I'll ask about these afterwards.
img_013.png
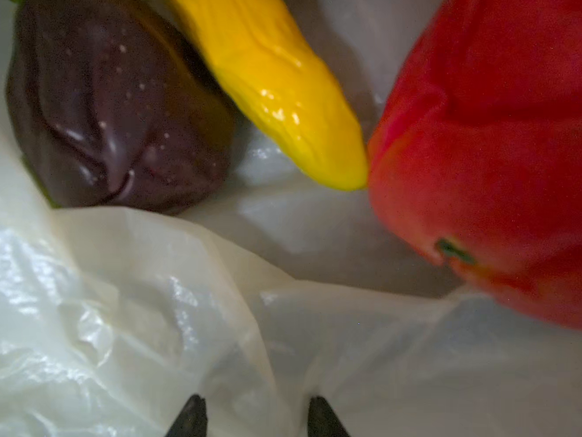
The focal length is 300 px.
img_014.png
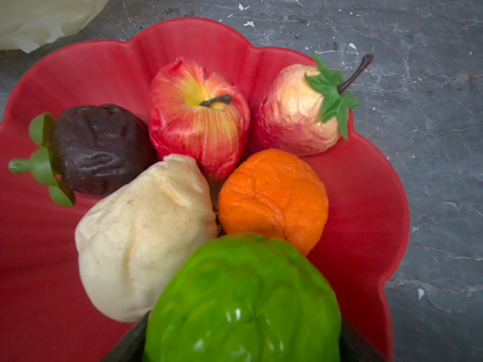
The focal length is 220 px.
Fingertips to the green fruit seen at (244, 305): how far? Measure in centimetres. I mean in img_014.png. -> 3.6 cm
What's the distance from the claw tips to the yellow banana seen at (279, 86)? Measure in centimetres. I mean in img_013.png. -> 8.9 cm
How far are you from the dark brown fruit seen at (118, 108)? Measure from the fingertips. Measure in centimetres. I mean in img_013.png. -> 8.8 cm
